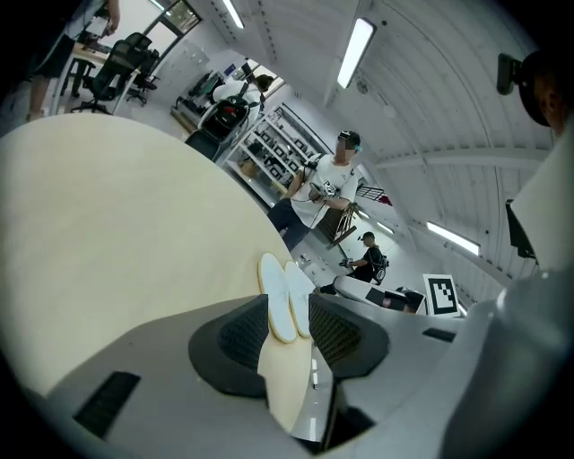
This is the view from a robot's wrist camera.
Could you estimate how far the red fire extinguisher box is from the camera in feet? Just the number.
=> not in the image
Give an estimate of the distance between the slippers at (279, 297) and the spot at pixel (178, 221). [feet] Just the number.
=> 1.1
